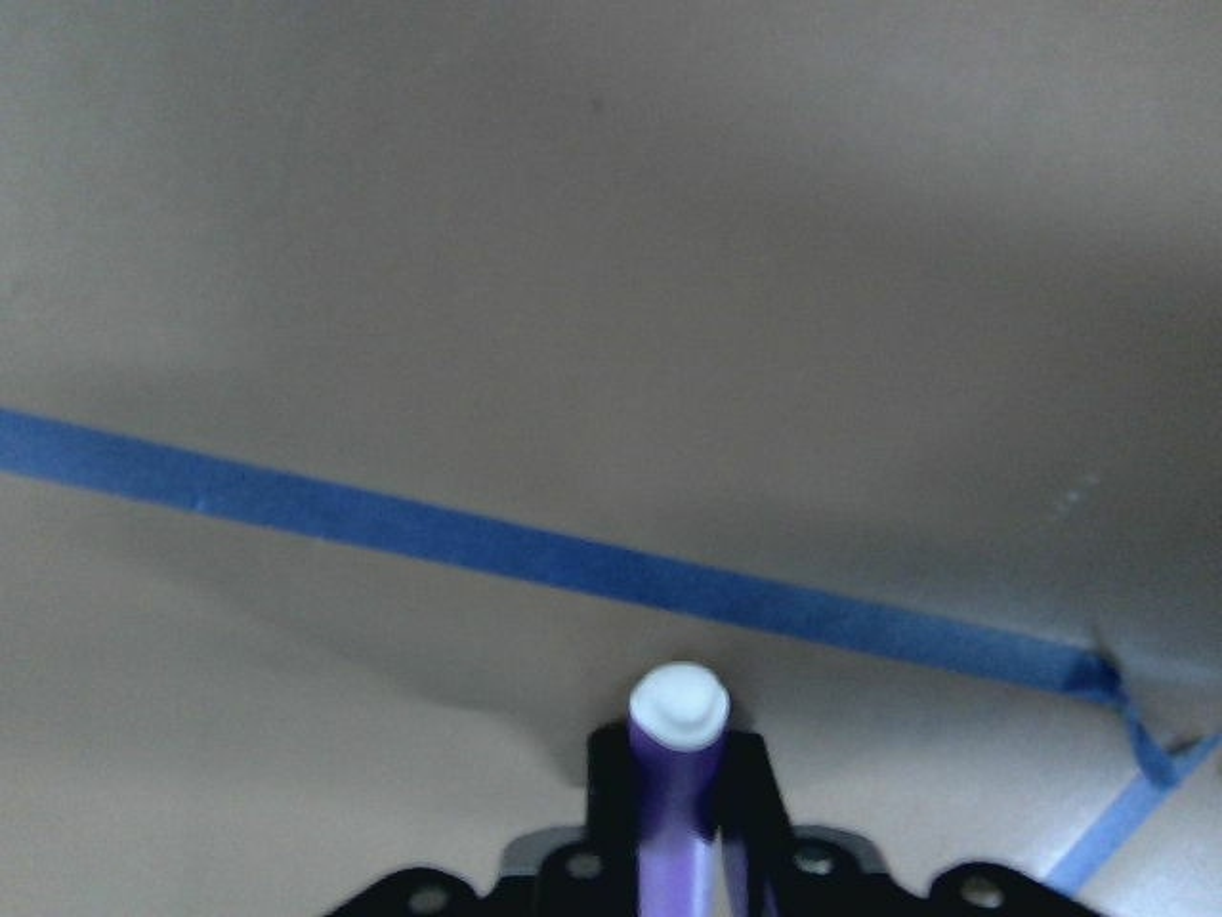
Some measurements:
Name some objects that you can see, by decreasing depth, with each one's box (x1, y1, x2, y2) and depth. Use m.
1. blue tape: [1046, 736, 1222, 896], 0.194 m
2. blue tape: [0, 409, 1176, 785], 0.132 m

